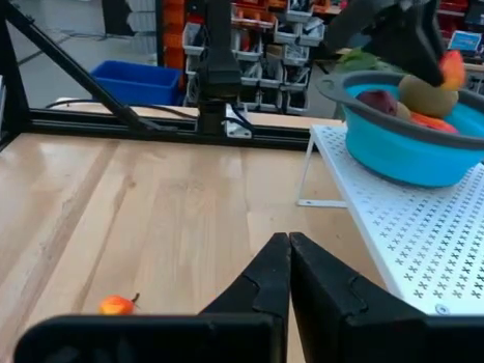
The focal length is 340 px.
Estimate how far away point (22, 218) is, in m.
0.452
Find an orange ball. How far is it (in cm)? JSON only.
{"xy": [115, 305], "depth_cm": 33.6}
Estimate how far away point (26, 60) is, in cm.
325.7
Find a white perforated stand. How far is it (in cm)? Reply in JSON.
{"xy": [475, 257], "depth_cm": 28.9}
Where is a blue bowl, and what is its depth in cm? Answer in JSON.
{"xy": [422, 156], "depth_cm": 32.5}
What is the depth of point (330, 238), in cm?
49.5
